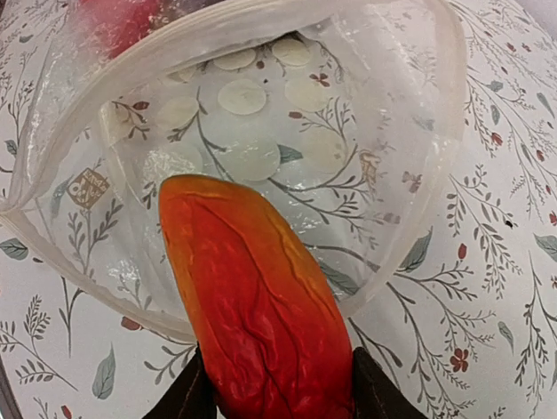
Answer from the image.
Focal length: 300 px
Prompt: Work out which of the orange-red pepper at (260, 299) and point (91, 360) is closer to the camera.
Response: orange-red pepper at (260, 299)

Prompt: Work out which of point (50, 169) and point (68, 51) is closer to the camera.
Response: point (50, 169)

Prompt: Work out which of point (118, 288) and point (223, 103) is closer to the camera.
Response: point (118, 288)

